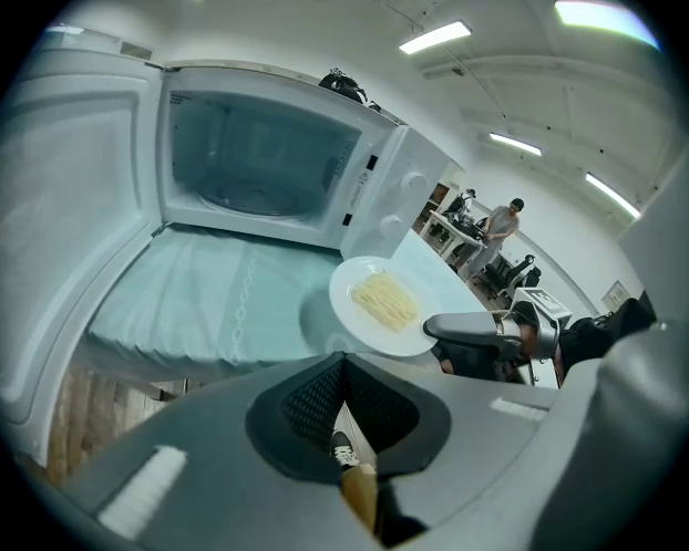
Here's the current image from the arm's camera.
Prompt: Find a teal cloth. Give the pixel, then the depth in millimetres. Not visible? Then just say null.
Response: 212,302, 169mm

